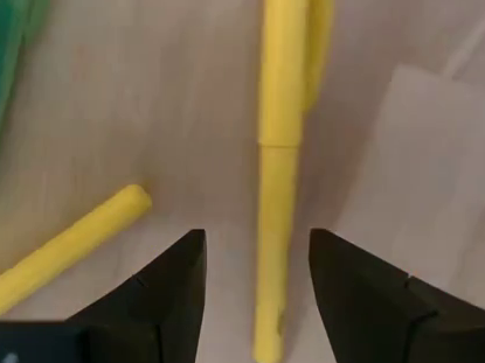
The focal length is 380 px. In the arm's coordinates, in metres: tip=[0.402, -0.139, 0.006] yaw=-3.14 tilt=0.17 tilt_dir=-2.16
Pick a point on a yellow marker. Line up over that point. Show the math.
Yellow marker: at (275, 170)
Spot straight below the gripper: (257, 239)
Error right in the picture ~ 0.005 m
Error up in the picture ~ 0.022 m
Picture right, in the arm's axes = (cos(yaw), sin(yaw)) = (cos(-3.14), sin(-3.14)) = (-1.000, -0.002)
Picture up, in the arm's axes = (-sin(yaw), cos(yaw)) = (0.002, -1.000)
Move = error right * picture right + error up * picture up = 0.005 * (-1.000, -0.002) + 0.022 * (0.002, -1.000) = (-0.005, -0.022) m
Goal = tip + move = (0.402, -0.139) + (-0.005, -0.022) = (0.397, -0.161) m
Distance to move = sqrt((-0.005)**2 + (-0.022)**2) = 0.023 m
Lined up already (within 0.02 m)? 0.023 >= 0.02, so no
